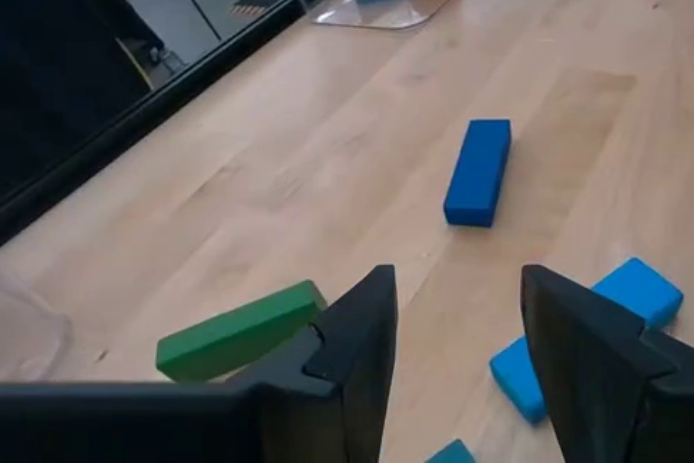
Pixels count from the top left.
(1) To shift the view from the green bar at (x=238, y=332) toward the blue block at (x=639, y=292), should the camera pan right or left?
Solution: right
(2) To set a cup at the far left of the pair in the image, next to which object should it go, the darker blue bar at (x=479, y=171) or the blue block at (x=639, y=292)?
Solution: the darker blue bar
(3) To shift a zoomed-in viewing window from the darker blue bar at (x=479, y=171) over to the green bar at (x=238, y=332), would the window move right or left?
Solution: left
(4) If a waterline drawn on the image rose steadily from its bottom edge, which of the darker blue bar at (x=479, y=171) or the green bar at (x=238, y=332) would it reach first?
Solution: the green bar
